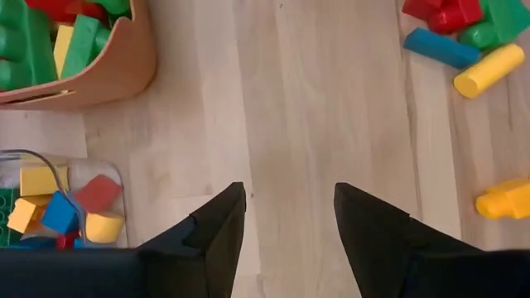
If the robot shifts sideways to the camera's right, does it go toward or away from the red block at [416, 12]?
toward
Reading the picture as a north-up map, is the red block at [416, 12] further north than the big yellow block at [475, 79]?
yes
